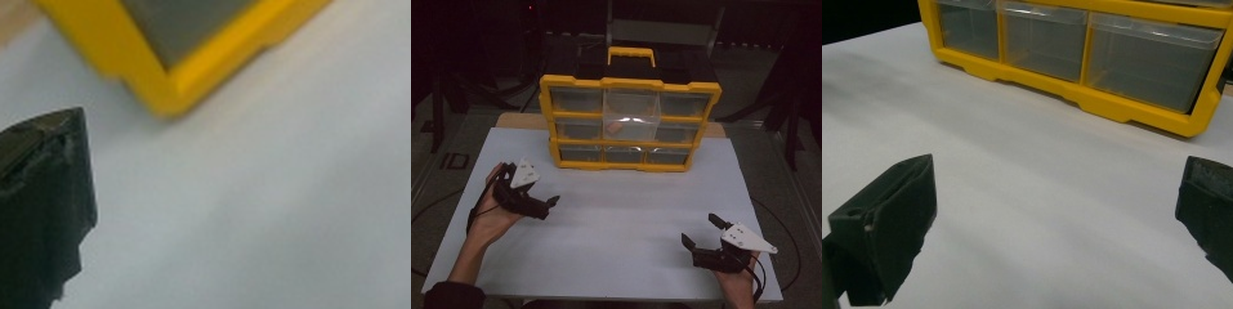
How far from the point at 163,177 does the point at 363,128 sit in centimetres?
10.4

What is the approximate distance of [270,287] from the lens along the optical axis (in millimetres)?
221

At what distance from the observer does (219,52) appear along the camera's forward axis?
26.3cm

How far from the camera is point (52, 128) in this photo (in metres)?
0.083

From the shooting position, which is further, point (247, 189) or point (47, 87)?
point (47, 87)

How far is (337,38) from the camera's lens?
27.2 cm

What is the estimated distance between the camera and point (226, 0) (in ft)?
0.835

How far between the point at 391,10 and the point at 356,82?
0.053m

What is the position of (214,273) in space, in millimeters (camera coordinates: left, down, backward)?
(-5, 53, -233)

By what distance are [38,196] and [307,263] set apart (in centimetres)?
16.3

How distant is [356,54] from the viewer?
0.862 feet

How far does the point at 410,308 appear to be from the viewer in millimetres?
196

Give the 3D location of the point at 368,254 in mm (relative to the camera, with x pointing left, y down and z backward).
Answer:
(-70, 43, -212)

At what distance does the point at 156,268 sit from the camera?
0.804ft

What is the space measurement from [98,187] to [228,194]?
7.3 centimetres

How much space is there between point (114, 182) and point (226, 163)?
0.061 metres

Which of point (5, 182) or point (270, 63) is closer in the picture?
point (5, 182)

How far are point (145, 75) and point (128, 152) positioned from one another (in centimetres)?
5.8

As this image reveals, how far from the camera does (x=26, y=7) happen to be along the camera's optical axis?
40.0 centimetres

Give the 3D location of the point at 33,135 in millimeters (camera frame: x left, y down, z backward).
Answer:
(25, -3, -81)

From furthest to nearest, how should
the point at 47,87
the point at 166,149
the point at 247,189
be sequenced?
the point at 47,87 > the point at 166,149 > the point at 247,189

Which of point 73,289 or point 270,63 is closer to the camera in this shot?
point 73,289

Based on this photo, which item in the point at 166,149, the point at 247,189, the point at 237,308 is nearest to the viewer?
the point at 237,308
